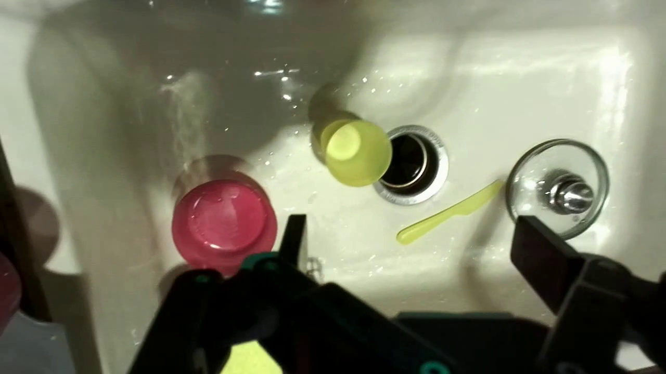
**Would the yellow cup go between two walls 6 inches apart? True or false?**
True

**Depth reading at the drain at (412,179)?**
Approx. 20.9 inches

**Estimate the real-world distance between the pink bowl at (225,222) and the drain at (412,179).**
Approx. 10.1 inches

